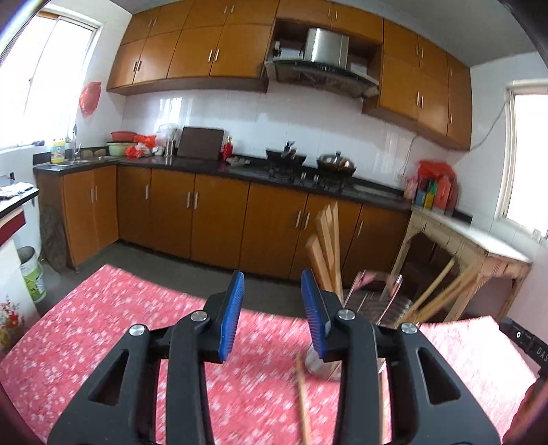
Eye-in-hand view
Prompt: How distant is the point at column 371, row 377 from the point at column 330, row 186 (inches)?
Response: I get 57.3in.

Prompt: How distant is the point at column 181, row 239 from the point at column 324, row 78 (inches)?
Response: I get 64.1in.

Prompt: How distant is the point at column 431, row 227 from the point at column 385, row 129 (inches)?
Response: I get 43.5in.

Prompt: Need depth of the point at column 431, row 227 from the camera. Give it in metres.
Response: Approximately 1.011m.

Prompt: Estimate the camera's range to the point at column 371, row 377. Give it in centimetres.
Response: It's roughly 4.5cm from the lens.

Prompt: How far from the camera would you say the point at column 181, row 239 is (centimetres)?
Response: I'd estimate 147.5cm.

